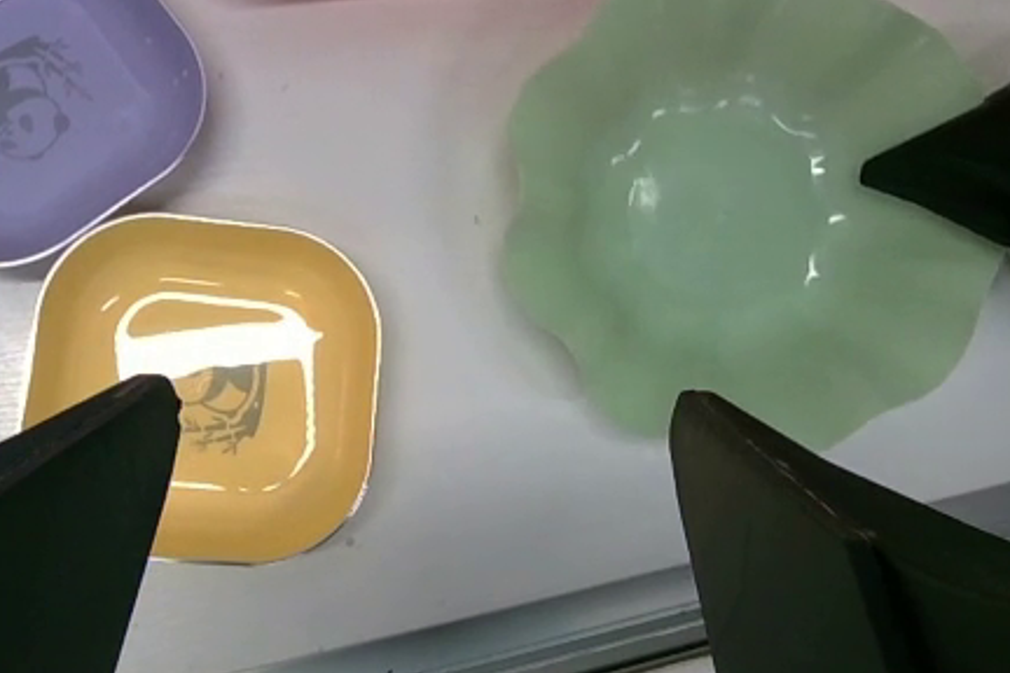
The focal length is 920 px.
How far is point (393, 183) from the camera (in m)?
0.444
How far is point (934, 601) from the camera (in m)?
0.067
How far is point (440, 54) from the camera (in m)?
0.457
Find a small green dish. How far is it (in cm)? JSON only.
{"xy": [702, 244], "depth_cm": 47.2}
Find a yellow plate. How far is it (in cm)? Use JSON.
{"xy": [256, 314], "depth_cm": 42.1}
